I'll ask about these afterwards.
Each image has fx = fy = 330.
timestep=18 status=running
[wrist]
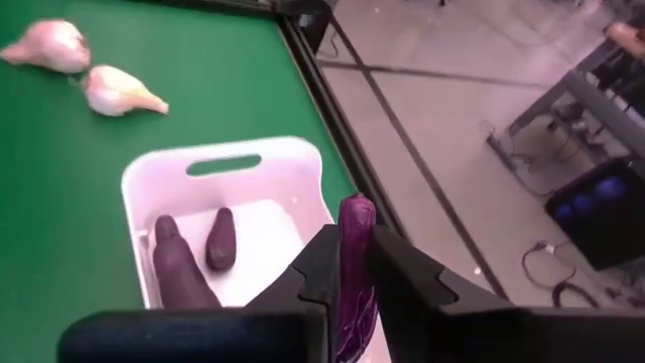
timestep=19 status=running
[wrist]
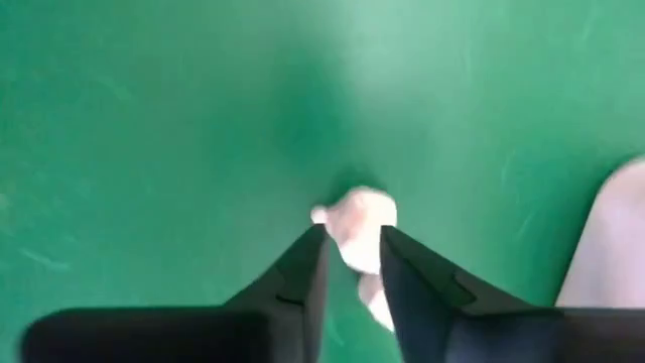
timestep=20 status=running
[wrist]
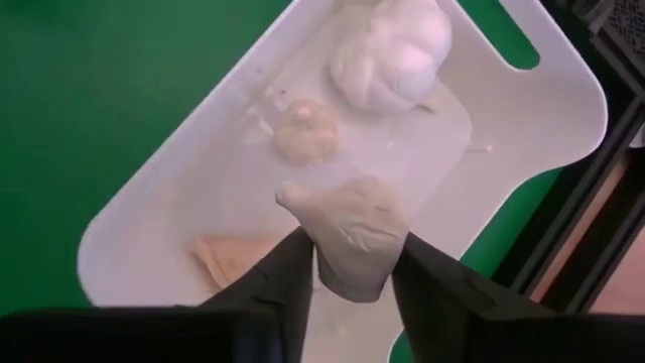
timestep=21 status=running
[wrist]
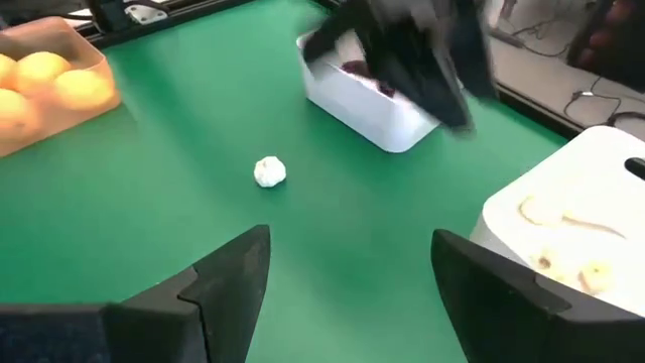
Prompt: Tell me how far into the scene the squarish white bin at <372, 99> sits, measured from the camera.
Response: 14.3 inches

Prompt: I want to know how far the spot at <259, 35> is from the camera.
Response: 23.0 inches

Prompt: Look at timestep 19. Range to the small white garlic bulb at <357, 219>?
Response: 5.4 inches

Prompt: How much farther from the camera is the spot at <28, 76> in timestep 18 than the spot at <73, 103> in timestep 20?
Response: 5.1 inches

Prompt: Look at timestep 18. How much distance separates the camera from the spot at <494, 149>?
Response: 87.8 inches

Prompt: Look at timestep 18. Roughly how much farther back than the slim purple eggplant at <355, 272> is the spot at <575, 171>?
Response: 94.6 inches

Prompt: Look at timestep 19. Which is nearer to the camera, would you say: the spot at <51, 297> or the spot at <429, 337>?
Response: The spot at <429, 337>

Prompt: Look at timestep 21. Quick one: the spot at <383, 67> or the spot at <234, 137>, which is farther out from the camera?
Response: The spot at <234, 137>

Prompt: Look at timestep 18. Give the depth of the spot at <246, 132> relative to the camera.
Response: 13.9 inches

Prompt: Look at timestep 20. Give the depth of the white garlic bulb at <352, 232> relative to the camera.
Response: 3.4 inches

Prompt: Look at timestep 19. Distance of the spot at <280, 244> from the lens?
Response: 6.5 inches

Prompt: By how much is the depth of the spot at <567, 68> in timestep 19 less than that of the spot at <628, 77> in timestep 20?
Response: 3.3 inches

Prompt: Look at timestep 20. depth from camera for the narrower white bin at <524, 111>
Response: 6.6 inches

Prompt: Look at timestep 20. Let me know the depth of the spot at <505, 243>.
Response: 9.3 inches

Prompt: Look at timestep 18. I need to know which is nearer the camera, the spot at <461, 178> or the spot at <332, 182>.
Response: The spot at <332, 182>

